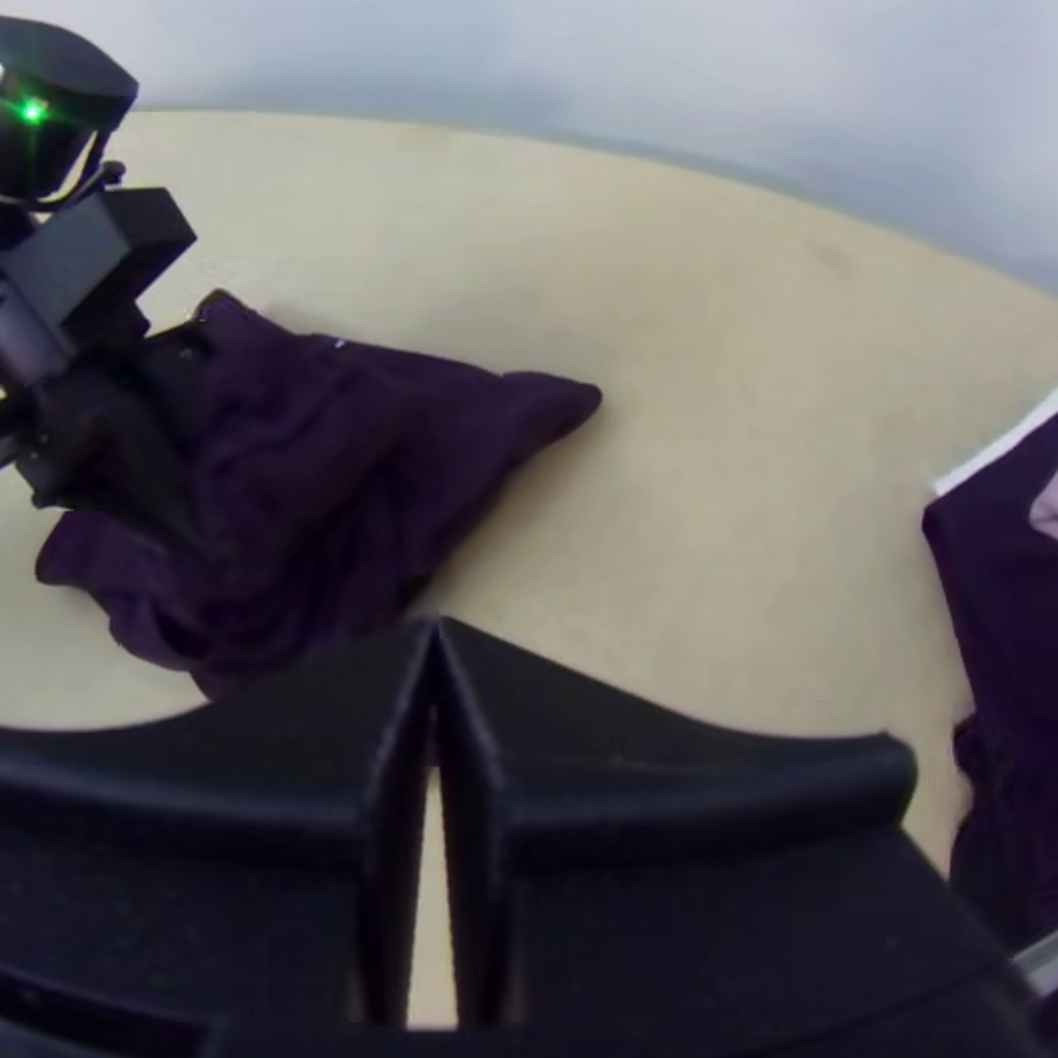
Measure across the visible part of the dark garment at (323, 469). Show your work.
Real size ≈ 20.2 cm
Edge pixels: (191, 672), (401, 352)
Size in the image = √((401 - 191)² + (672 - 352)²) = 383 px
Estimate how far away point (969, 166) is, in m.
0.32
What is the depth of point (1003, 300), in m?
0.30
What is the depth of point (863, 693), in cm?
25.2
